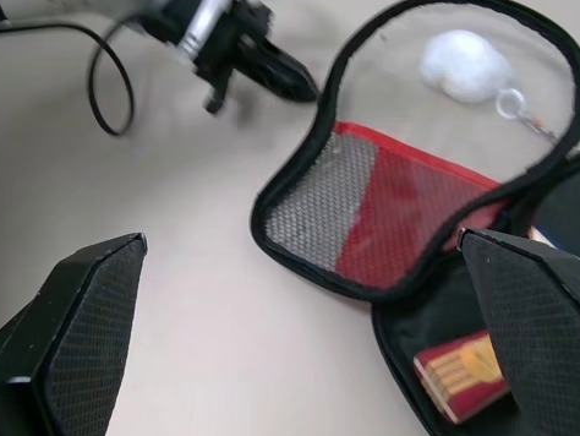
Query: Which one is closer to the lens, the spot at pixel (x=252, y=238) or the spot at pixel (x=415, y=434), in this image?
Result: the spot at pixel (x=415, y=434)
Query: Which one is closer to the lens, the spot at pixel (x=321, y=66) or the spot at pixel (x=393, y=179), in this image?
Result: the spot at pixel (x=393, y=179)
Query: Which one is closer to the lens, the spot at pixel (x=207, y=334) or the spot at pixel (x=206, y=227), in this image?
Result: the spot at pixel (x=207, y=334)
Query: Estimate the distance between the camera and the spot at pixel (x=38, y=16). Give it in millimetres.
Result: 280 millimetres
